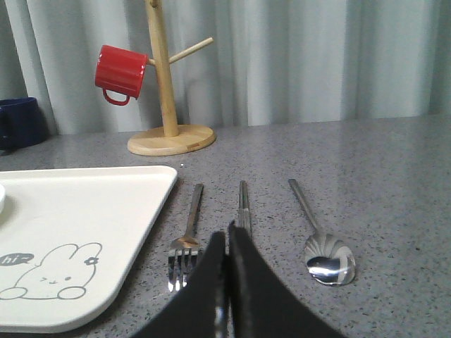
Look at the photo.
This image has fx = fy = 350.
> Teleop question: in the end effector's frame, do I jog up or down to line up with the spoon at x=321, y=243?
down
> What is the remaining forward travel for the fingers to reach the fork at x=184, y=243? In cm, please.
roughly 14.2 cm
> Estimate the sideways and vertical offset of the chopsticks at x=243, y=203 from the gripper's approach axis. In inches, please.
0.7 in to the right, then 4.0 in down
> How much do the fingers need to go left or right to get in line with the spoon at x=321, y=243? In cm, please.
7.5 cm to the right
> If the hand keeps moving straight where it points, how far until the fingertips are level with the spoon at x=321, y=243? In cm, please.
roughly 14.2 cm
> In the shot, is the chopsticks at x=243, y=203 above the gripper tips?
yes
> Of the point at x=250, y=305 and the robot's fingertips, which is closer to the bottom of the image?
the point at x=250, y=305
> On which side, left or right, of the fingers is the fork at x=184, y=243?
left
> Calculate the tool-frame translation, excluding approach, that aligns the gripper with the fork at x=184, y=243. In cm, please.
3.5 cm to the left, then 9.0 cm down
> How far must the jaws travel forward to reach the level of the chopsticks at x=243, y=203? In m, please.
roughly 0.230 m
